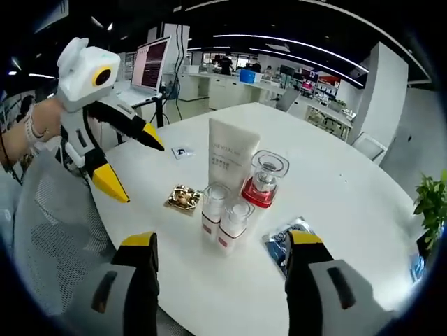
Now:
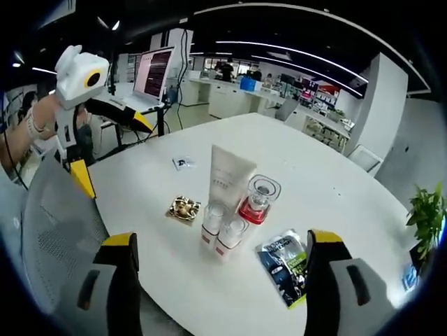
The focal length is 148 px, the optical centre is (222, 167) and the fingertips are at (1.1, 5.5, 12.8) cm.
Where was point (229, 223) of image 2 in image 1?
[232, 207]
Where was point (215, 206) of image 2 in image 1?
[215, 188]
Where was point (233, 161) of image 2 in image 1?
[234, 134]
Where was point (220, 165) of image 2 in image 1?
[219, 140]
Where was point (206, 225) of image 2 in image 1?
[206, 211]
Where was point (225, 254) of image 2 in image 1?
[229, 245]
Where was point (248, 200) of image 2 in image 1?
[252, 180]
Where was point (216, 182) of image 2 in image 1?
[216, 160]
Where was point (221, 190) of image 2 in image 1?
[221, 170]
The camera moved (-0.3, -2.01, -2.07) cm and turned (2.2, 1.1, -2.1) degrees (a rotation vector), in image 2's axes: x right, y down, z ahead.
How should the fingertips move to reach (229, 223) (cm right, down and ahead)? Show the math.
Same point in image 1: (232, 207)
Lens distortion: too large to triangulate
Depth: about 16.9 cm
Right of the camera: about 0.9 cm
Down from the camera: about 6.7 cm
From the fingertips = (right, down, depth) - fingertips = (0.9, 6.7, 16.9) - (1.1, 5.5, 12.8) = (-0.2, 1.2, 4.1) cm
If I closed now, would that point be between the fingertips? no
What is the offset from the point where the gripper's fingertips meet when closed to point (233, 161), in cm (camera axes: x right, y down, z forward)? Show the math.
Same point in image 1: (234, 134)
Lens distortion: small
With the camera's turn undone = (234, 134) rotated by (-2.2, -1.1, 2.1) degrees = (232, 140)
Parallax in y = 140 - 161 = -21 px
Pixels from centre = 140 - 167 = -27 px
Depth = (focal length * move down - pixels from centre * move ahead) / parallax = (148 * (-2.01) - (-27) * (-2.07)) / (-21) = (-297.48 - 55.89) / (-21) = -353.37 / (-21) = 16.8 cm
Right of the camera = (x - centre x) * depth / focal length = (233 - 222) * 16.8 / 148 = 1.2 cm
Down from the camera = (y - centre y) * depth / focal length = (161 - 167) * 16.8 / 148 = -0.7 cm
From the fingertips = (right, down, depth) - fingertips = (1.2, -0.7, 16.8) - (1.1, 5.5, 12.8) = (0.1, -6.2, 4.0) cm
If I closed now, would that point be between the fingertips? no
